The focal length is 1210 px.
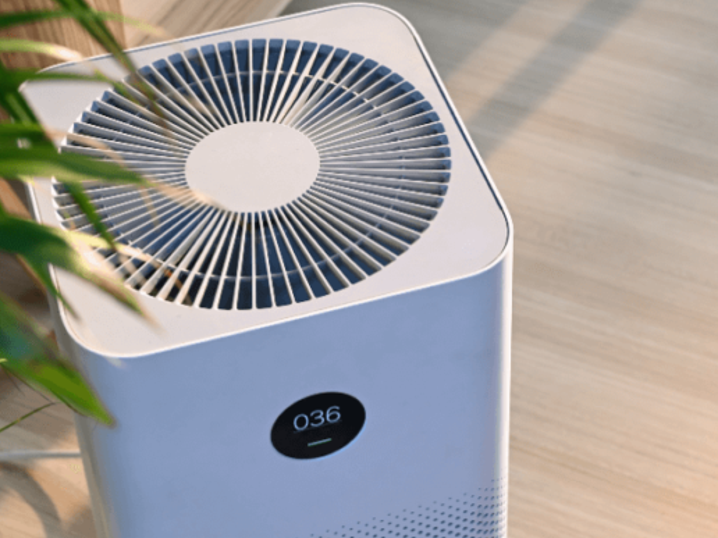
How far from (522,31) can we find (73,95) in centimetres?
126

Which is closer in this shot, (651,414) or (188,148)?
(188,148)

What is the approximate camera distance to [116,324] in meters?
0.71

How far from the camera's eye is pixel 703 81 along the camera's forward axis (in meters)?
1.89

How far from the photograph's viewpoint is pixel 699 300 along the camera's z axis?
159 centimetres

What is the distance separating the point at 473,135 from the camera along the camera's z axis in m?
1.81

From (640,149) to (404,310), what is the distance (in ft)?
3.76

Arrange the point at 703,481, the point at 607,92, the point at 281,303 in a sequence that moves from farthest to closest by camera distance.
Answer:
the point at 607,92
the point at 703,481
the point at 281,303

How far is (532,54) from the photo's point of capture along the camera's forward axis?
6.34 ft

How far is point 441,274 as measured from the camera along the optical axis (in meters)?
0.73

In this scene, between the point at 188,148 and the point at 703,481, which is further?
the point at 703,481

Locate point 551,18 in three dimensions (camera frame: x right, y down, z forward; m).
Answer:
(0.32, -0.42, 1.99)

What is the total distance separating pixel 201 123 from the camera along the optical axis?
81 centimetres

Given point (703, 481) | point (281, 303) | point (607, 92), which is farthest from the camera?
point (607, 92)

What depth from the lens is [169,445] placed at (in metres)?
0.75

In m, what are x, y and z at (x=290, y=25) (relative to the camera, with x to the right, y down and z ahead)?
(-0.05, -0.18, 0.89)

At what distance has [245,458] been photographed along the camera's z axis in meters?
0.78

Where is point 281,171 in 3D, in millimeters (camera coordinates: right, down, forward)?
(-49, -62, 779)

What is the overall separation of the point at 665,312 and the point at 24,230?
4.17 feet

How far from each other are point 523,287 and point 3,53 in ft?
2.35

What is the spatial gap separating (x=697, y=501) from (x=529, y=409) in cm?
22

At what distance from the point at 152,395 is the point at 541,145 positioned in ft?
3.84

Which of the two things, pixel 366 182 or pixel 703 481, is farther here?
pixel 703 481
